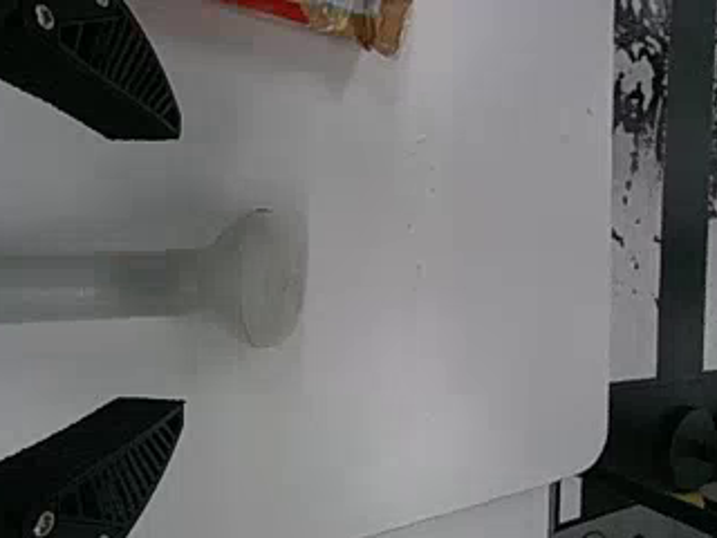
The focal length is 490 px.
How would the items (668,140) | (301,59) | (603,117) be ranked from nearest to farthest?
(301,59) < (603,117) < (668,140)

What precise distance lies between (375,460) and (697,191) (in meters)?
2.099

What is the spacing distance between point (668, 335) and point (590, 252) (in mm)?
1708

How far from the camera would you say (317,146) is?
303 millimetres

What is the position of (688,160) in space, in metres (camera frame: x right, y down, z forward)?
(1.281, -0.421, 1.860)

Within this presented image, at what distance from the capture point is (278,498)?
294 millimetres

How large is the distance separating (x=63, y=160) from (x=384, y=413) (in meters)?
0.239

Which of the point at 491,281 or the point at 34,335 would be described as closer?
the point at 34,335

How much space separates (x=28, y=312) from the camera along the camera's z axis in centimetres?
23.2

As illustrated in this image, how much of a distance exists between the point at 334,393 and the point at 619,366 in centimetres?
166.3

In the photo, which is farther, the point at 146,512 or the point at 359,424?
the point at 359,424

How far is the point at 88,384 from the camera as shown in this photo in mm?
244

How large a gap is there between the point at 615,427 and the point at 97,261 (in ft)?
6.036

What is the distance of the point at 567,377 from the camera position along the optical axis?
418mm

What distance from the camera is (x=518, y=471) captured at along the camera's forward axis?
0.392 meters

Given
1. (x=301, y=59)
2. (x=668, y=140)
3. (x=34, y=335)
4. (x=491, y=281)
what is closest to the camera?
(x=34, y=335)

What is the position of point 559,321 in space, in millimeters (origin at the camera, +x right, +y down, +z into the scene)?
(170, 45, 411)

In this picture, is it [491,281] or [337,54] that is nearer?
[337,54]

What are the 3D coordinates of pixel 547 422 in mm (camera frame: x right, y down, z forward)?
(159, 129, 407)

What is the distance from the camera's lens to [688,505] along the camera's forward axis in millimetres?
1137

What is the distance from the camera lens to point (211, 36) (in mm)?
271

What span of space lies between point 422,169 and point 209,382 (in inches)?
7.77

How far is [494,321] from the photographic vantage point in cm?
37.5
